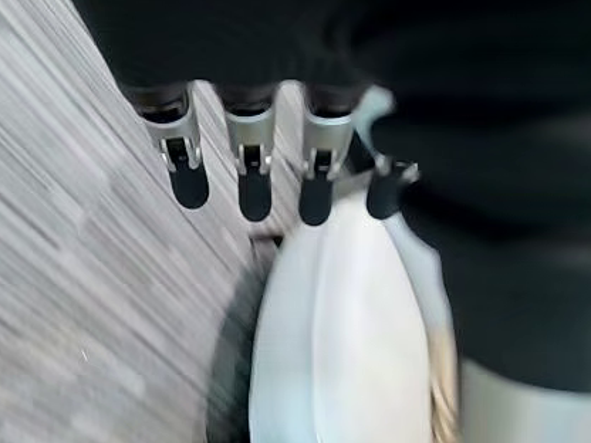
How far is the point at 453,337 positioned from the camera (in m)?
0.08

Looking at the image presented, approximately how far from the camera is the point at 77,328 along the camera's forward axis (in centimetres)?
76.4

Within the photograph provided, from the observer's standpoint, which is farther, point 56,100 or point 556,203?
point 56,100

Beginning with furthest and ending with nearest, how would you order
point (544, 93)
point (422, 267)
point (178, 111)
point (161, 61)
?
1. point (422, 267)
2. point (178, 111)
3. point (161, 61)
4. point (544, 93)

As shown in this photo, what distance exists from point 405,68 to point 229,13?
32 millimetres

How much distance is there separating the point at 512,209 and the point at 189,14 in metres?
0.06

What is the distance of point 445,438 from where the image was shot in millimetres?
995

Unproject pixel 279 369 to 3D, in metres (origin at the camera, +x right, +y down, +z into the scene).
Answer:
(-0.036, 0.300, 0.856)

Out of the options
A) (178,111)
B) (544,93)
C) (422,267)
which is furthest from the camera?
(422,267)

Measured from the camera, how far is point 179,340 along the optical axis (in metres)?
0.95

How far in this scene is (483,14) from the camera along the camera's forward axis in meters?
0.05

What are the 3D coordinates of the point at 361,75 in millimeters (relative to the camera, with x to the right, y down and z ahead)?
(11, -24, 80)

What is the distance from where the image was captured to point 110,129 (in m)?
0.97

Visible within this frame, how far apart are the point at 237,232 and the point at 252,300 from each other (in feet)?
0.65

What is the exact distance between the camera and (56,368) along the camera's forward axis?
71.3 centimetres

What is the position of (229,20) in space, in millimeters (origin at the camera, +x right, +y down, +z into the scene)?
(-11, -33, 81)

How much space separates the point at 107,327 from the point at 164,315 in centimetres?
13.8

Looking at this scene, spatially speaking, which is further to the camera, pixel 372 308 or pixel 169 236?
pixel 169 236

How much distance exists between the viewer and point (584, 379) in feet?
0.21

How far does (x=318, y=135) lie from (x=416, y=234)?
0.249 feet

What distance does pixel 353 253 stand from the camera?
972 millimetres

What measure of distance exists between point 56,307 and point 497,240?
82.3cm

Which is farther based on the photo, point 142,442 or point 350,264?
point 350,264
